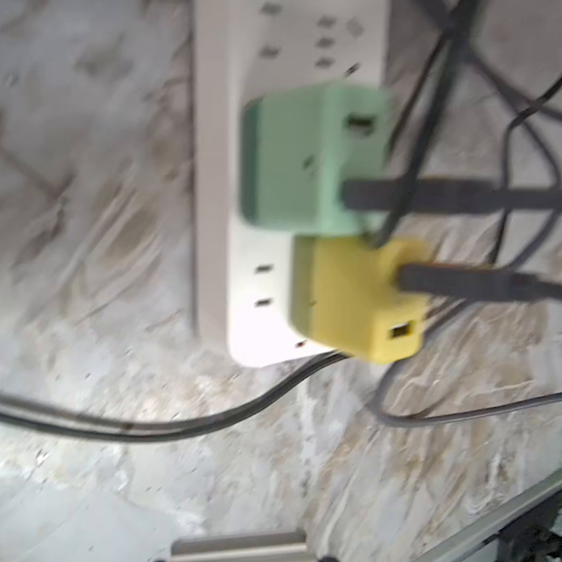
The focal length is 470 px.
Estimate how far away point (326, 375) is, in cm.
25.6
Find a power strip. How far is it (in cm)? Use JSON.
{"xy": [289, 10], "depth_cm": 16.7}
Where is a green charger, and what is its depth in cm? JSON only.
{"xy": [312, 132], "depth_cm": 13.6}
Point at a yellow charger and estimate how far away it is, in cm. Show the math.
Position in the image: (354, 312)
Endpoints: (292, 296), (429, 302)
Span in pixels = sqrt((429 - 292)^2 + (302 - 296)^2) = 137 px
Physical span ≈ 5.1 cm
Distance = focal length * physical span / span in pixels = 470 * 5.1 / 137 = 17.5 cm
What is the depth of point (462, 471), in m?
0.352
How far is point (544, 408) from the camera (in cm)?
39.9
